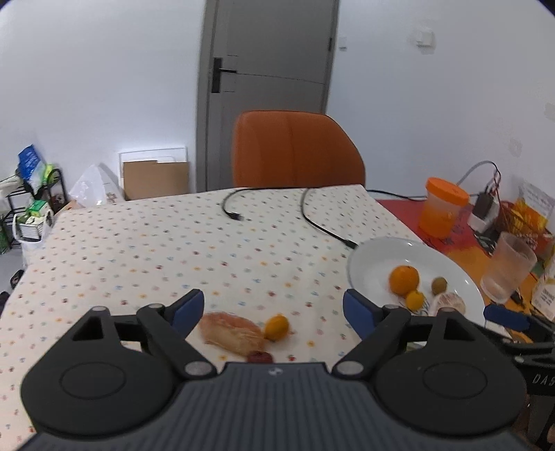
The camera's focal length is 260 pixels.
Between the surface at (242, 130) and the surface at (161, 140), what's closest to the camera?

The surface at (242, 130)

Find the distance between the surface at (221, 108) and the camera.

About 58.2 inches

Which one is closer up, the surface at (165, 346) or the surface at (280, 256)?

The surface at (165, 346)

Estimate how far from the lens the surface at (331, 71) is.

About 59.8 inches

